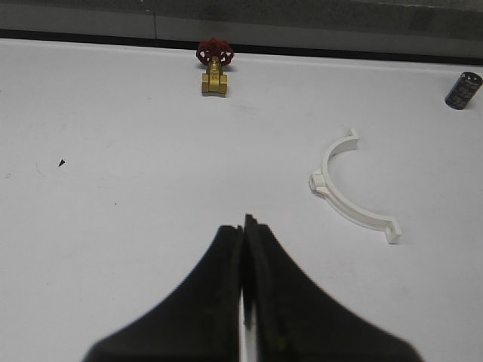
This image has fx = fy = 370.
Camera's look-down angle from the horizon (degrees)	52°
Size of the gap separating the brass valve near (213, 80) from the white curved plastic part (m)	0.159 metres
